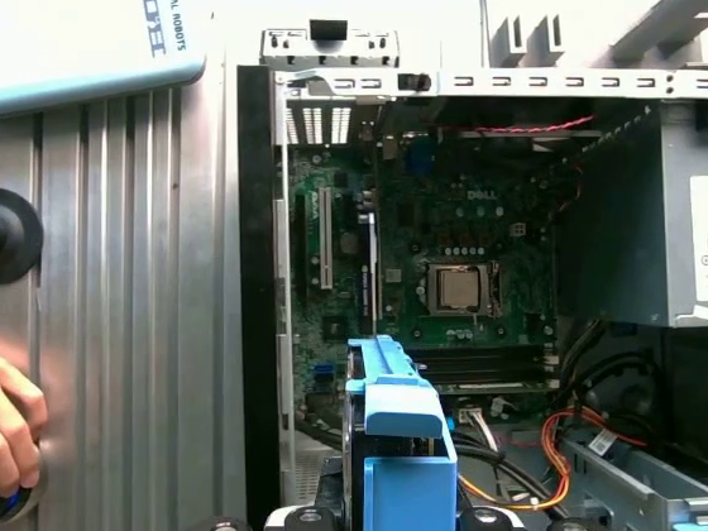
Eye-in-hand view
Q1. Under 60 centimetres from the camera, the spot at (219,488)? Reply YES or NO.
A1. YES

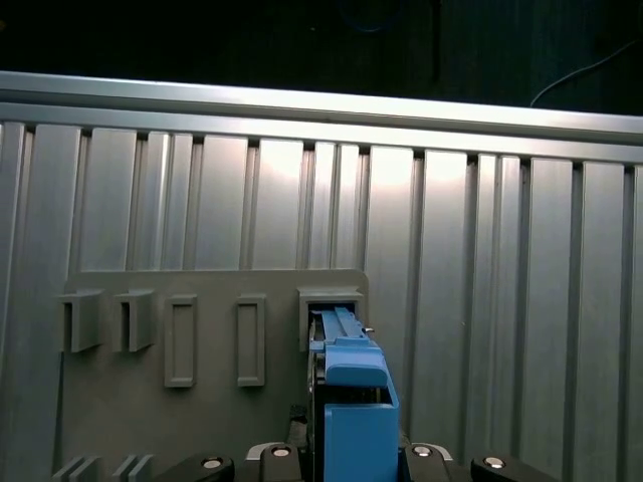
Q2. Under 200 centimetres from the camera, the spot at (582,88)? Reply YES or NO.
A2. YES

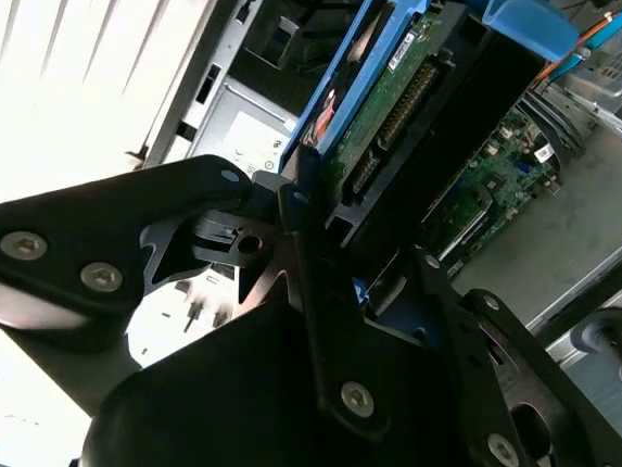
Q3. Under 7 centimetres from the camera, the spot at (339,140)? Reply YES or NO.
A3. NO

